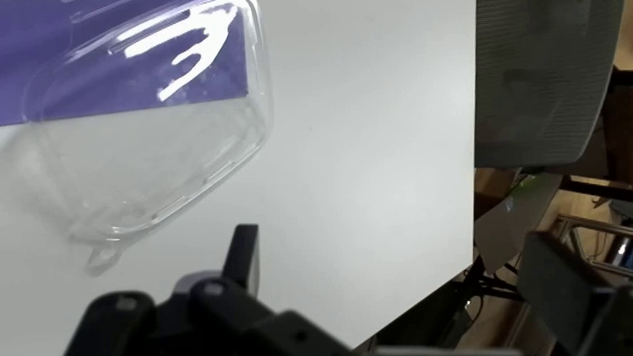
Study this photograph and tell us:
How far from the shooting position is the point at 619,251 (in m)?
3.913

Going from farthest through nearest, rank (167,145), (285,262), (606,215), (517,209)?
(606,215) > (517,209) > (285,262) > (167,145)

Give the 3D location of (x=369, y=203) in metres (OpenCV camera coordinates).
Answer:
(0.056, 0.027, 0.526)

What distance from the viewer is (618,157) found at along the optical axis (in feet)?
7.300

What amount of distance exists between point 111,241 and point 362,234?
0.890 ft

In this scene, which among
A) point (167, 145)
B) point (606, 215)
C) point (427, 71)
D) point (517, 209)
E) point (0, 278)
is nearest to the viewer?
point (0, 278)

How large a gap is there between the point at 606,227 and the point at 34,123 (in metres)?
3.732

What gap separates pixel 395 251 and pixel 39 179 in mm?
390

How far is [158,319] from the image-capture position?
0.110 metres

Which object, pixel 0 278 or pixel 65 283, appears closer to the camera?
pixel 0 278

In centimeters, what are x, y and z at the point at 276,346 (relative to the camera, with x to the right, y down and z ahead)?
(-0.7, 3.0, 8.7)

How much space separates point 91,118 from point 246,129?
4.86 inches

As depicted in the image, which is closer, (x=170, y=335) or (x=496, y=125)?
(x=170, y=335)

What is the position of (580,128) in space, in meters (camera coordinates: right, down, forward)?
(0.368, -0.069, 0.699)

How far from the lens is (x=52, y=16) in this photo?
11.47 inches

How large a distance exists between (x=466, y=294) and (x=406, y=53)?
6.040ft

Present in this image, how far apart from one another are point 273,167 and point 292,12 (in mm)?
131

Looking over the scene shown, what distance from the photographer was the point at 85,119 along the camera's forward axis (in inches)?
12.34

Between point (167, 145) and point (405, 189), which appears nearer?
point (167, 145)

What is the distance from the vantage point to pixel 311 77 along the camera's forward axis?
1.448 ft

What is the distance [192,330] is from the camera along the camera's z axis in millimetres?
110

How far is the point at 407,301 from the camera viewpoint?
0.607 metres

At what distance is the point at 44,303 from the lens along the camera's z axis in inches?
12.36
